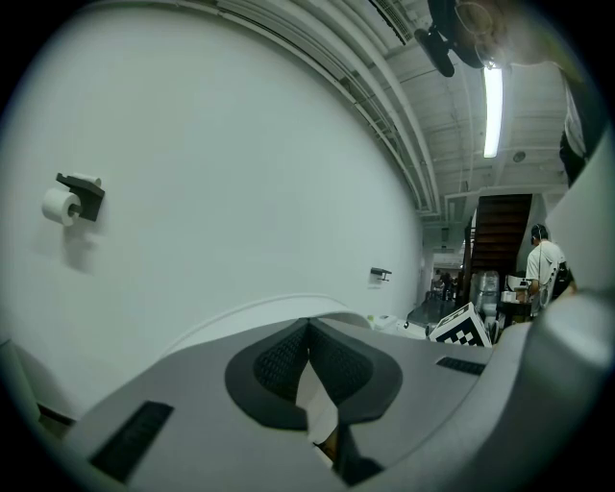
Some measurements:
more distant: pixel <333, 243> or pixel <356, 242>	Pixel <356, 242>.
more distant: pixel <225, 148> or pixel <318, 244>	Pixel <318, 244>.
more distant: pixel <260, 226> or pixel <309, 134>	Pixel <309, 134>.
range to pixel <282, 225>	62 centimeters.
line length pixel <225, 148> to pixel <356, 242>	92 centimeters.
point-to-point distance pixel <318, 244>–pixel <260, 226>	32 centimeters.
